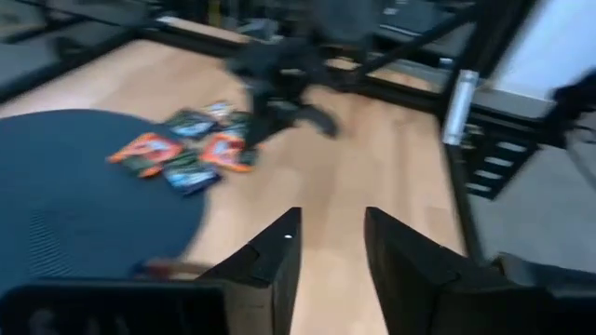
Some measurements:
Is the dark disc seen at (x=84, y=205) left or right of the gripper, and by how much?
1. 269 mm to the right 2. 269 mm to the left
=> 2. 269 mm to the left
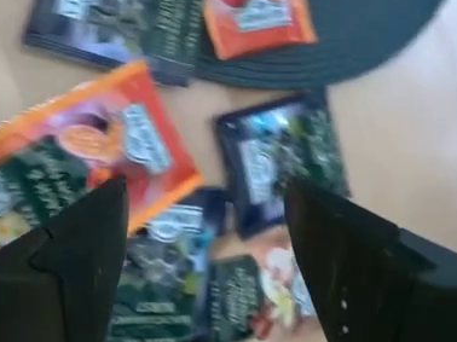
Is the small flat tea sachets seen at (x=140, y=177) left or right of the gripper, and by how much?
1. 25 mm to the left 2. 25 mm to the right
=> 1. 25 mm to the left
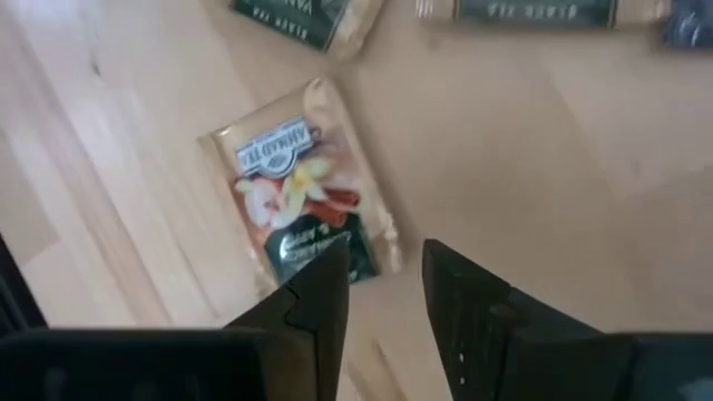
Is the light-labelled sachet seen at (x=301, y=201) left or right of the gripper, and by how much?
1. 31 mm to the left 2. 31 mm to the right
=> 1. 31 mm to the left
